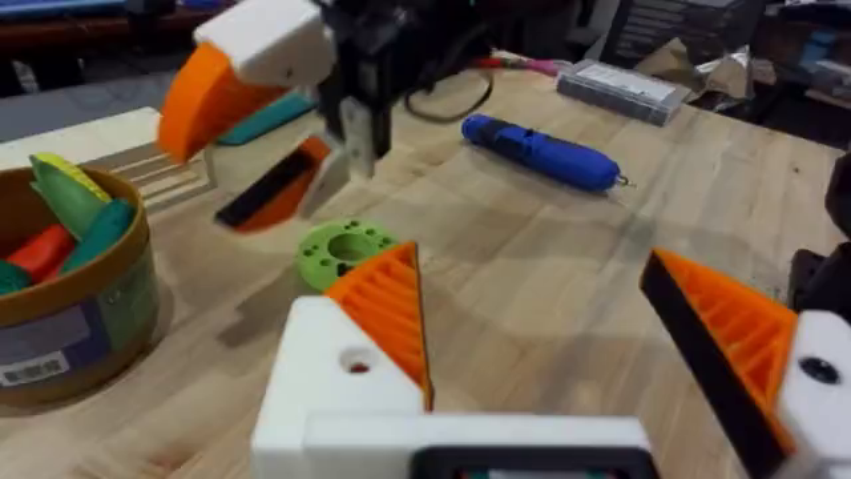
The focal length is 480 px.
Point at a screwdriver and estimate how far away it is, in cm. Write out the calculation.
Position in the image: (539, 148)
Edges: (462, 127), (632, 184)
Span in pixels = √((632 - 462)² + (184 - 127)²) = 179 px
Real span ≈ 22.5 cm
Distance = focal length × real span / span in pixels = 480 × 22.5 / 179 = 60.3 cm
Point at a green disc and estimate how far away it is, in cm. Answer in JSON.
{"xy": [347, 250], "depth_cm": 43.7}
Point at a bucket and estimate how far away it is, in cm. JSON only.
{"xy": [80, 313], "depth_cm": 26.7}
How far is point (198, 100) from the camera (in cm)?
21.8
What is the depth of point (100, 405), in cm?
30.1
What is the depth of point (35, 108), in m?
1.201
